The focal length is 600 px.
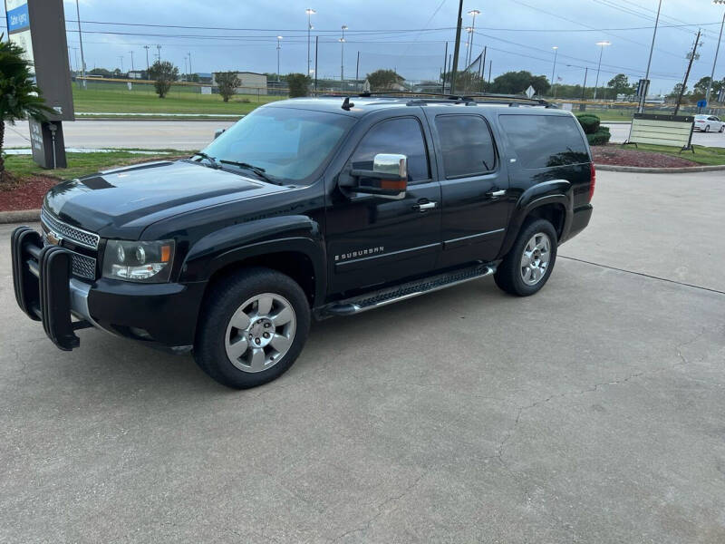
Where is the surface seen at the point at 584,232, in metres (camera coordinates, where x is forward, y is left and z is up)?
(9.10, -3.39, 0.60)

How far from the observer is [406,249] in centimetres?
467

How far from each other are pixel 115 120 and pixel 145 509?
2602cm

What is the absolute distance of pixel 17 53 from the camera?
27.7 ft

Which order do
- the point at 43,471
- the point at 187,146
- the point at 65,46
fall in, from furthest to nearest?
1. the point at 187,146
2. the point at 65,46
3. the point at 43,471

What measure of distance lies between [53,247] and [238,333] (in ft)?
4.04

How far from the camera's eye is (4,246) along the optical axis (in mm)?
6785

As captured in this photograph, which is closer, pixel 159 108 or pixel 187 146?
pixel 187 146

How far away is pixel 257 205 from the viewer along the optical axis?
12.2ft

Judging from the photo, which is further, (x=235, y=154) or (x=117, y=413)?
(x=235, y=154)

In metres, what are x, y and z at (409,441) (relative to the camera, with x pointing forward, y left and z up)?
(3.42, -0.27, -0.97)

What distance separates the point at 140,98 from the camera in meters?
49.4

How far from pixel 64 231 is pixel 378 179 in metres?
2.02

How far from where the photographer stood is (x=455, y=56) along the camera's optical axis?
82.0 feet

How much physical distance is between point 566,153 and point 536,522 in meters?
4.31

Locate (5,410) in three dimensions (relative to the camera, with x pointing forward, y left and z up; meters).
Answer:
(3.54, 2.12, -0.82)

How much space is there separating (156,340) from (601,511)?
8.40 ft

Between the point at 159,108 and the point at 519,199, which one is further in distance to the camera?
the point at 159,108

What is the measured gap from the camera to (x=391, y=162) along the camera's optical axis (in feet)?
12.6

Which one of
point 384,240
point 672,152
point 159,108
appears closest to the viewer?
point 384,240

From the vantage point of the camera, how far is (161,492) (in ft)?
9.50

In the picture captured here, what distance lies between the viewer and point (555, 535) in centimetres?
274

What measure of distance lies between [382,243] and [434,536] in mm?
2277
